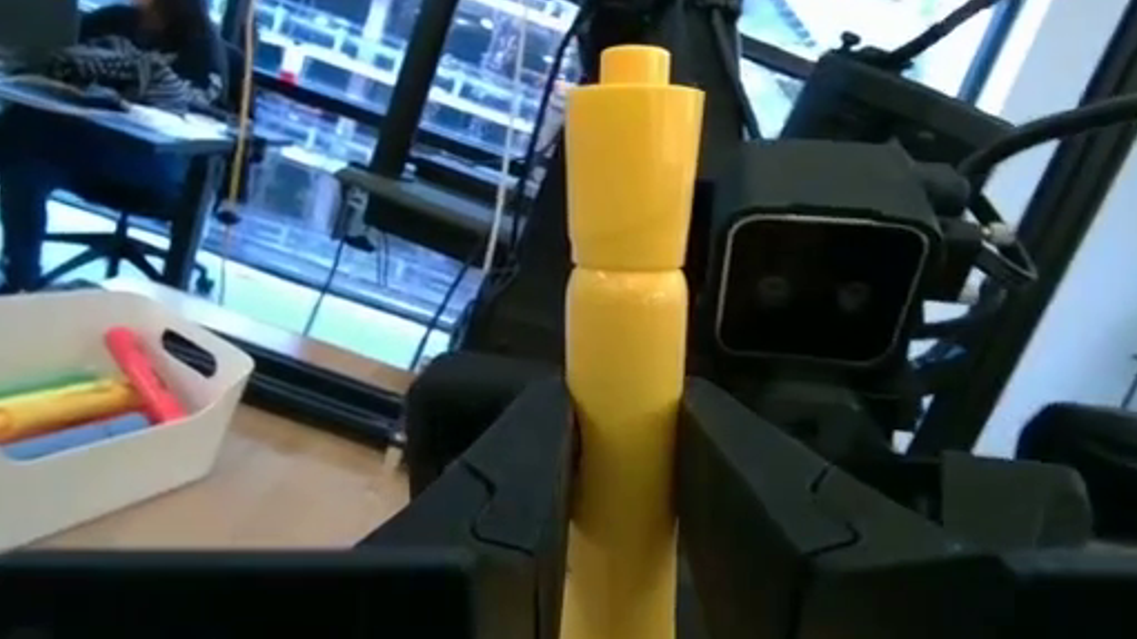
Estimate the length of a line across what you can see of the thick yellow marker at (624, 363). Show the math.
Physical size ≈ 1.6 cm
Edge pixels: (565, 360), (683, 366)
Size in pixels = √((683 − 565)² + (366 − 360)²) = 118 px
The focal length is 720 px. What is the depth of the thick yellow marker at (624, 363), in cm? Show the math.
Distance from the camera = focal length × physical size ÷ size in pixels = 720 × 1.6 ÷ 118 = 9.8 cm
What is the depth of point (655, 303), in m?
0.093
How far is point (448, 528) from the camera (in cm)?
6.2
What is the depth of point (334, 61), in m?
3.039
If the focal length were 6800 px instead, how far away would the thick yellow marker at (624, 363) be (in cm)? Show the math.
Distance from the camera = focal length × physical size ÷ size in pixels = 6800 × 1.6 ÷ 118 = 92.2 cm
